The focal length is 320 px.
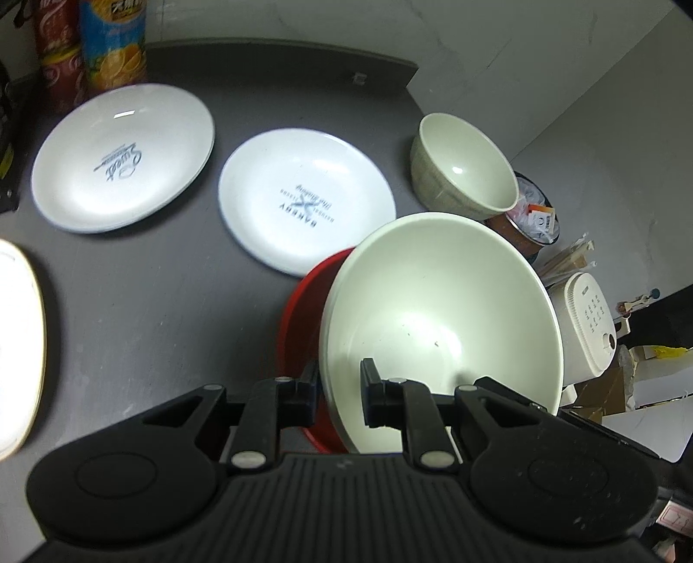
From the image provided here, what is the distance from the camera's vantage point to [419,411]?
0.265 feet

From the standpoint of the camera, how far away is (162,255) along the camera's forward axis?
0.803ft

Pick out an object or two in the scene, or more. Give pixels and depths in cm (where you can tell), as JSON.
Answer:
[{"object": "gold-rimmed white plate", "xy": [17, 347]}, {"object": "large cream bowl", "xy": [433, 312], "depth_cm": 21.1}, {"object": "smaller cream bowl", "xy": [464, 169], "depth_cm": 39.7}, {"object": "white rice cooker", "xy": [585, 321], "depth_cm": 44.6}, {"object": "red dish", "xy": [299, 312], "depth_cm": 19.7}]

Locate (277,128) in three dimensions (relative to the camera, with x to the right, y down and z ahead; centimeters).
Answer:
(-7.9, -18.8, 34.1)

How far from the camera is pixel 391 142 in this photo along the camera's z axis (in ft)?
1.322

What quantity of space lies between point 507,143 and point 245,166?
0.811 meters

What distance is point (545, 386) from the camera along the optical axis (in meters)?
0.159

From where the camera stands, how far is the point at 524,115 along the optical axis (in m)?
0.656

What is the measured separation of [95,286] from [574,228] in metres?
1.024

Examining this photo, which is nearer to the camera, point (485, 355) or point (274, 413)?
point (274, 413)

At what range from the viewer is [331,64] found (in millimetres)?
402

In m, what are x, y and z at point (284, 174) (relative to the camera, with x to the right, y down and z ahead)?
(-0.061, -0.116, 0.310)

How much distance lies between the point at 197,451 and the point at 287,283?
22.4cm

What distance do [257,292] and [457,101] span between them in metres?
0.596

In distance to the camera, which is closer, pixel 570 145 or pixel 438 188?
pixel 438 188

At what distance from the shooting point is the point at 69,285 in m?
0.202

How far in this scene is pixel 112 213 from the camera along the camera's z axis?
23.3cm

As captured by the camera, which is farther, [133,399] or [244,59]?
[244,59]
